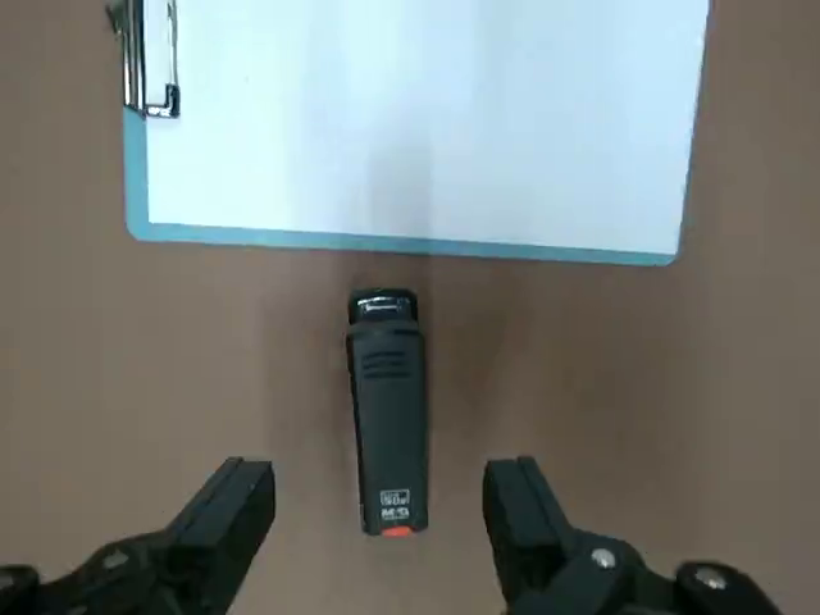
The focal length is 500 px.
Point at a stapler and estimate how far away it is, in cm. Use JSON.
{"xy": [386, 410], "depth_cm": 21.3}
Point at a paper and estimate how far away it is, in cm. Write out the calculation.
Location: (417, 115)
Edge pixels: (123, 132), (692, 132)
Span in the image = 692 − 123 = 569 px
True span ≈ 31.1 cm
Distance from the camera = focal length × true span ÷ span in the image = 500 × 31.1 ÷ 569 = 27.3 cm
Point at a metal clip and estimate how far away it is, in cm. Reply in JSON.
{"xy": [149, 58], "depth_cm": 24.9}
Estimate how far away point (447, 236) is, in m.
0.28
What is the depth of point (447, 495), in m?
0.30
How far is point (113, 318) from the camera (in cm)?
27.2
